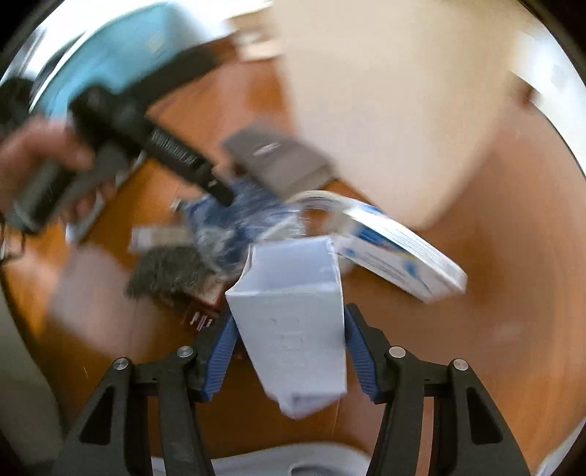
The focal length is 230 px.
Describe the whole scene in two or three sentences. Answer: A gripper with blue-lined black fingers is at a white, box-like item above a shiny brown wooden surface. Behind it is a cluttered pile that includes a blue-and-white box, a crumpled bluish wrapper and dark items. At the left, a blurred hand holds a black device, and a large pale object stands at the top.
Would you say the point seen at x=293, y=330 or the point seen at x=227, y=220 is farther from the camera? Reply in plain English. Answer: The point seen at x=227, y=220 is the farther one.
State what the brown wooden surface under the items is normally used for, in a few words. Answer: Supporting things placed on it
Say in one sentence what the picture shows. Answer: The picture shows a gripper's two fingers around a white item over a brown wooden surface strewn with small packages and other objects, with a person's hand holding a black device nearby.
